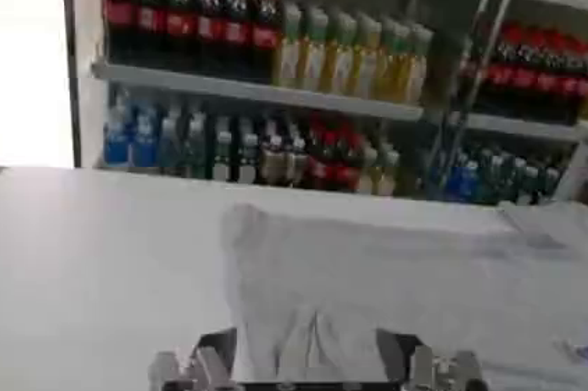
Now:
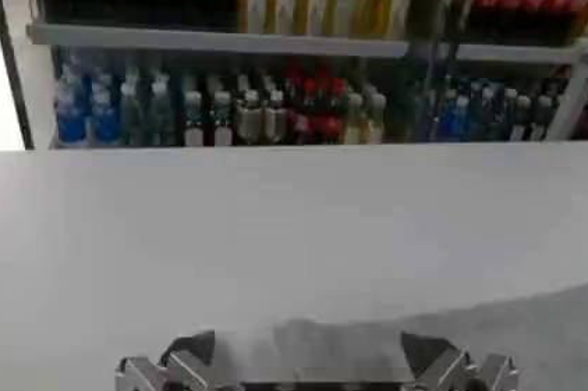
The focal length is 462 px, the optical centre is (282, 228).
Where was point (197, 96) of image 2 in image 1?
[228, 136]
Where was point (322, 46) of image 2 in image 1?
[344, 104]
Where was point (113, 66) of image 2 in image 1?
[159, 102]
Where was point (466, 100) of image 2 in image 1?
[475, 165]
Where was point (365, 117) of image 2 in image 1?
[379, 171]
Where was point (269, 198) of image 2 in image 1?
[252, 224]
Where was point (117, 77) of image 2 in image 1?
[161, 112]
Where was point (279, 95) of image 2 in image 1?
[301, 142]
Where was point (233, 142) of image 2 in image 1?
[256, 180]
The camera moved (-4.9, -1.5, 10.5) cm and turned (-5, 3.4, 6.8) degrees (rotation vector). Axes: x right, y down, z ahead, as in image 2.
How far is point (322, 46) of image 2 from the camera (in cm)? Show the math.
Match in image 1: (344, 104)
Lens distortion: small
With the camera's turn undone = (344, 104) rotated by (5, -3.4, -6.8) degrees = (300, 55)
Parallax in x = 300 - 322 = -22 px
Pixels from centre = 300 - 282 = 18 px
Depth = (focal length · move right - pixels from centre · move ahead) / parallax = (462 · (-4.9) - 18 · 10.5) / (-22) = (-2263.8 - 189) / (-22) = -2452.8 / (-22) = 111.5 cm
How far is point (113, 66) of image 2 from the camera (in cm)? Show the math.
Match in image 1: (159, 102)
Lens distortion: small
With the camera's turn undone = (159, 102) rotated by (5, -3.4, -6.8) degrees = (108, 73)
Parallax in y = 73 - 66 = 7 px, too small to triangulate
Estimated depth ≈ 117.7 cm
